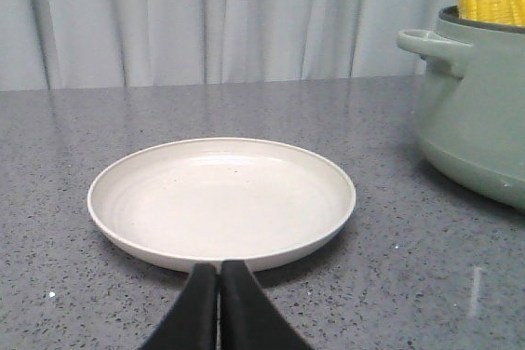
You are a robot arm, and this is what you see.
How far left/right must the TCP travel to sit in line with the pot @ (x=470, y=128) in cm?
right: 19.0
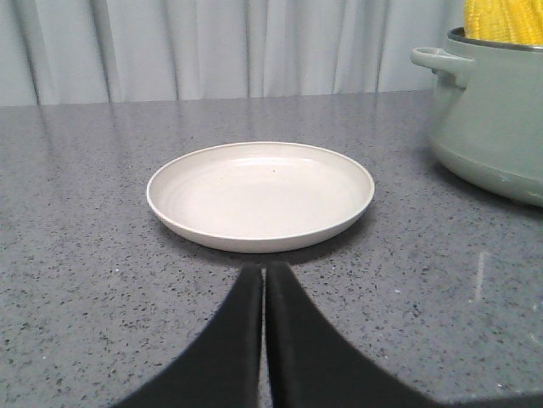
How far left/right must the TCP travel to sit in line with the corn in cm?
right: 21.9
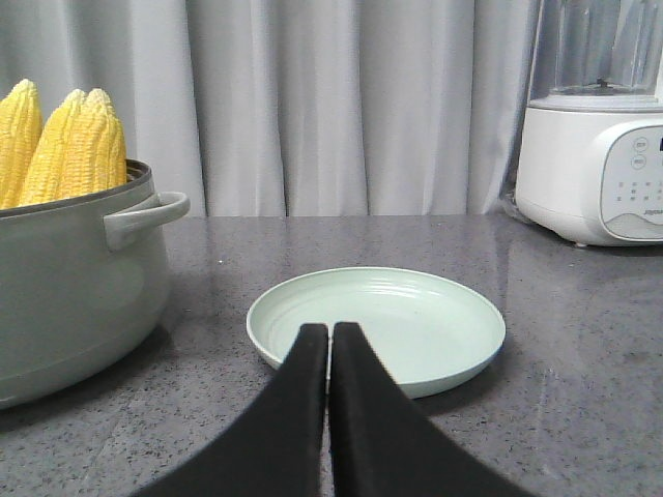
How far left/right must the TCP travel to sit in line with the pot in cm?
left: 15.3
